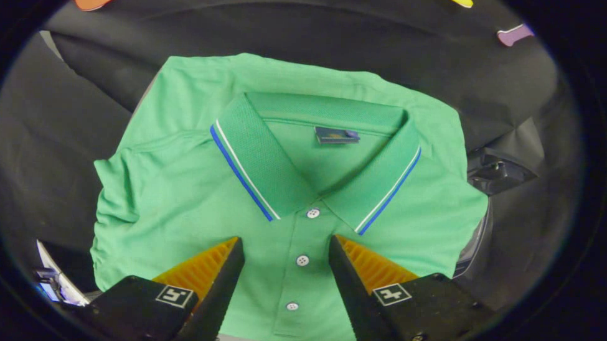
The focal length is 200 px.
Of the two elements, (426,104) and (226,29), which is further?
(226,29)

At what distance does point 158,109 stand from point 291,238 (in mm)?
168

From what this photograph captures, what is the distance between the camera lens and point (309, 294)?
0.116 m

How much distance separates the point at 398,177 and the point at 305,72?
0.126m

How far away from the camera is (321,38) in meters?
0.397

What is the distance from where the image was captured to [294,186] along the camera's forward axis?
0.128 m

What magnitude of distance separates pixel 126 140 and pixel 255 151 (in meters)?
0.128

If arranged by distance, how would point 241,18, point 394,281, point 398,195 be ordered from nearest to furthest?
point 394,281
point 398,195
point 241,18

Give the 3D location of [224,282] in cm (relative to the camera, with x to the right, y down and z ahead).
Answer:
(-4.2, 7.1, 8.7)

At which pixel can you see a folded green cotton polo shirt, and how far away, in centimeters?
[281,187], 12.6 centimeters

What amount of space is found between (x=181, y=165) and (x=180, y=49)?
604 millimetres

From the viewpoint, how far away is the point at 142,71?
0.480 meters

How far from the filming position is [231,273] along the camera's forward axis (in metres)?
0.099

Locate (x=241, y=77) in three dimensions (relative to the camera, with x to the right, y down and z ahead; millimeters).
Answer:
(-52, -93, 151)

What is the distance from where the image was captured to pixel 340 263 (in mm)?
106

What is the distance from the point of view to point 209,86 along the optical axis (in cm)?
14.9

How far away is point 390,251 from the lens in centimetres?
13.1
